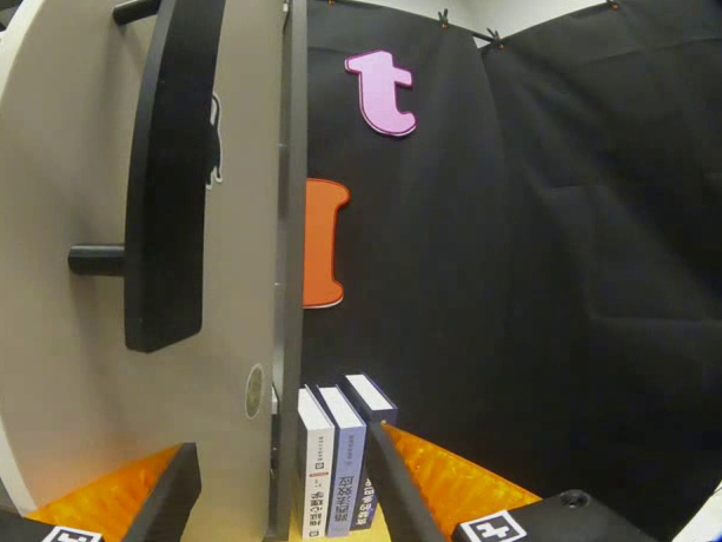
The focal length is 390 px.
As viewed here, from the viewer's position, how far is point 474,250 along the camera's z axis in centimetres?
93.2

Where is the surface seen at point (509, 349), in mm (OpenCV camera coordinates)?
(419, 234, 959)

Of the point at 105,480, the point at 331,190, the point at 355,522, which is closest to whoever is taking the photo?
the point at 105,480

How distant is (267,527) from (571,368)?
81.8 centimetres

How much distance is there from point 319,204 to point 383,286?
0.824ft

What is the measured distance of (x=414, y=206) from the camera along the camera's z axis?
876 millimetres

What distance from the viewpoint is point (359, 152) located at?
82.7cm

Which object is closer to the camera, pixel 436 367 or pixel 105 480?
pixel 105 480

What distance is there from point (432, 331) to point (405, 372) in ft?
0.423

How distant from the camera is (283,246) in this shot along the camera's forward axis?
297 millimetres

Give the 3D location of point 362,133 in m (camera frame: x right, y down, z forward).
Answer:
(0.017, -0.364, 0.831)

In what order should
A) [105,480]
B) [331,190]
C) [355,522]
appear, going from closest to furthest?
[105,480], [355,522], [331,190]

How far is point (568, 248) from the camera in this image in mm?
869

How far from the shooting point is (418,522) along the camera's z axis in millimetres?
79

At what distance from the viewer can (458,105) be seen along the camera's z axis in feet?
3.088

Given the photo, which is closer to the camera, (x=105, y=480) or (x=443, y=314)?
(x=105, y=480)

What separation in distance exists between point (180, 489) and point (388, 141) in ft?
2.901

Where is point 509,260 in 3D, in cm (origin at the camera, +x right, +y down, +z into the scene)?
(41.2, -3.2, 97.3)

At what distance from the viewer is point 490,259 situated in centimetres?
95.0

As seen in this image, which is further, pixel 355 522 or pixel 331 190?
pixel 331 190

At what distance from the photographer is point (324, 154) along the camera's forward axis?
2.607 feet

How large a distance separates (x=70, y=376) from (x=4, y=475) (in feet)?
0.150

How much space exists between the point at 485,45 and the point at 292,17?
106.7 centimetres
